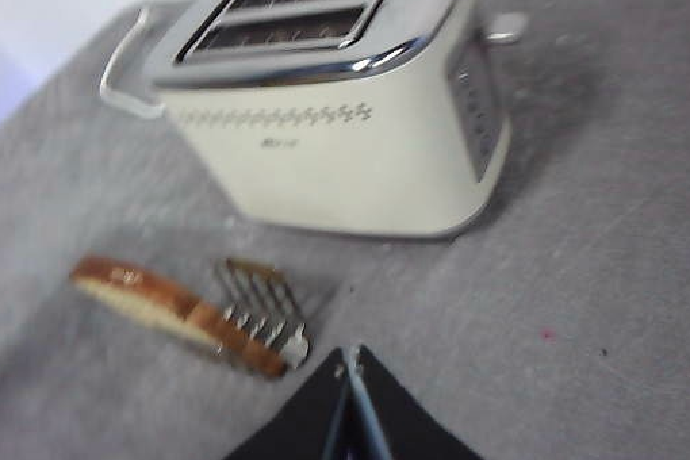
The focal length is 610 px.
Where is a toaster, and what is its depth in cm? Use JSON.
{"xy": [329, 85], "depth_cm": 38.0}
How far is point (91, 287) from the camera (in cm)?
39.2
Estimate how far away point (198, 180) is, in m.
0.671
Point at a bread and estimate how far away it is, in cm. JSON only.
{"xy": [148, 298], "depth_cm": 36.8}
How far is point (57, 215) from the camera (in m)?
0.722
